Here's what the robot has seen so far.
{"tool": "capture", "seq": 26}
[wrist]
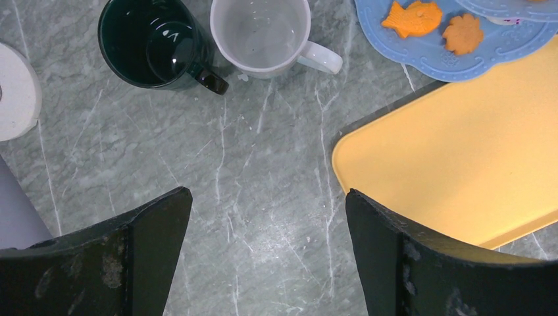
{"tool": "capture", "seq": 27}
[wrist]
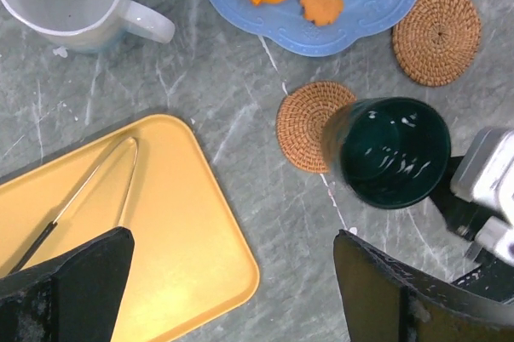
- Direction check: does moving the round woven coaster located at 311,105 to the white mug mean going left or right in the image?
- left
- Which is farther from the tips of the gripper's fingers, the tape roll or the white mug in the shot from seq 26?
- the tape roll
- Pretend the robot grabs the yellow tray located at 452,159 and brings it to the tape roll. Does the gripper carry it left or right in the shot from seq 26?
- left
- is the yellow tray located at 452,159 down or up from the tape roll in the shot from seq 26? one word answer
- down
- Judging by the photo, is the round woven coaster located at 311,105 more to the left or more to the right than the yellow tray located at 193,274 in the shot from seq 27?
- right
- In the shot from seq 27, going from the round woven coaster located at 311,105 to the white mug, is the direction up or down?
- up
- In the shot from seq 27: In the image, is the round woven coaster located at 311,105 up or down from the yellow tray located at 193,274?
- up
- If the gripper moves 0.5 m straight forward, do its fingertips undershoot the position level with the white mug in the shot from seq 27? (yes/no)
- no
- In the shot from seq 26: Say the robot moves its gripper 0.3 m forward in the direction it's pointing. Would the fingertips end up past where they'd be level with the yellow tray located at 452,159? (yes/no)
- yes
